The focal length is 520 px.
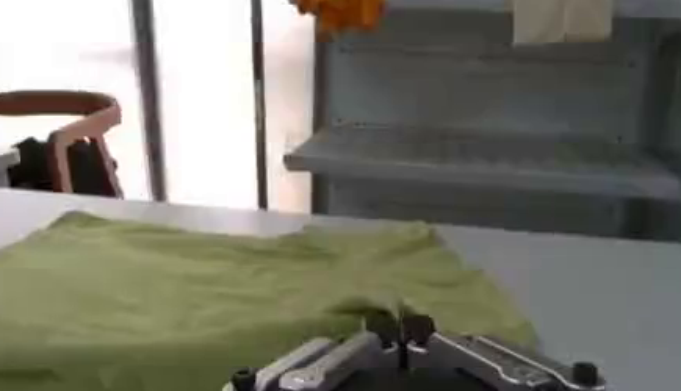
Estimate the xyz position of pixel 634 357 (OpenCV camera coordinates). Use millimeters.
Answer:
(222, 122, 367)

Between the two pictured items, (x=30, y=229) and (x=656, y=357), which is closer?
(x=656, y=357)

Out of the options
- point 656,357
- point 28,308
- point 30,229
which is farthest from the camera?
point 30,229

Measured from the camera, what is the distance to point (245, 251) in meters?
0.54

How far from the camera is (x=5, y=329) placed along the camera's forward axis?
0.39 meters

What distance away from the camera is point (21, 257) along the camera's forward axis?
1.757 feet

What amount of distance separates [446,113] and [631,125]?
0.51 meters

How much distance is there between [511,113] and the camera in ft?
4.70

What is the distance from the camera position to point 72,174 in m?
1.73

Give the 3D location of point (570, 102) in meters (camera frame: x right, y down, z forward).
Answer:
(0.635, -0.256, 1.386)

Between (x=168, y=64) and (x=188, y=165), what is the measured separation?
360mm

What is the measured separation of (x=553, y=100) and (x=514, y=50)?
6.91 inches

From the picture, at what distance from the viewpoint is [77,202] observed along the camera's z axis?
696mm

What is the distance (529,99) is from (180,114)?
122.0 cm

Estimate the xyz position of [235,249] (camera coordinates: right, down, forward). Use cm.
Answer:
(-10.7, 5.6, 54.8)

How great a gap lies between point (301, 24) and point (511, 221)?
2.985 ft

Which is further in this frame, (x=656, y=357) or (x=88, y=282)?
(x=88, y=282)

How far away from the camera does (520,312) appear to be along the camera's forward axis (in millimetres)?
426

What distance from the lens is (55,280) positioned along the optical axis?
0.49 meters

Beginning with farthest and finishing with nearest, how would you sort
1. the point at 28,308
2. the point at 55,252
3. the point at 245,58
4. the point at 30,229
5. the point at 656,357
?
the point at 245,58, the point at 30,229, the point at 55,252, the point at 28,308, the point at 656,357

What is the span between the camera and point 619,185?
106.2cm

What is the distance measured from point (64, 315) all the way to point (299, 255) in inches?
8.36

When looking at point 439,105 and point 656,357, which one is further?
point 439,105
